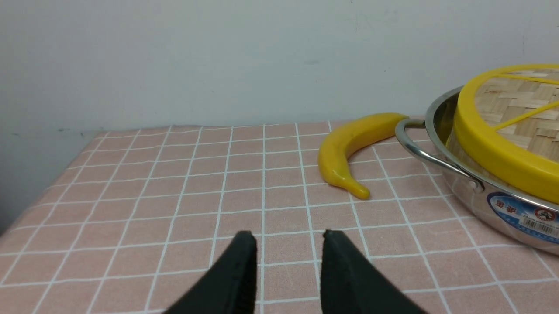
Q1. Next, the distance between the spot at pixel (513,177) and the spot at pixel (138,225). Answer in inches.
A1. 13.8 inches.

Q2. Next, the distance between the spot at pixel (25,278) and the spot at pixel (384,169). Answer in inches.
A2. 14.8 inches.

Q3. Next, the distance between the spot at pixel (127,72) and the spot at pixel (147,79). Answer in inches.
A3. 1.1 inches.

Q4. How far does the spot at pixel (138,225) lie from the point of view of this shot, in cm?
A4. 40.9 centimeters.

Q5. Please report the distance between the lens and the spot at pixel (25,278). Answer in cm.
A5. 36.1 centimeters.

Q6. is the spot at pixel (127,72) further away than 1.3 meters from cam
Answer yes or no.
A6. No.

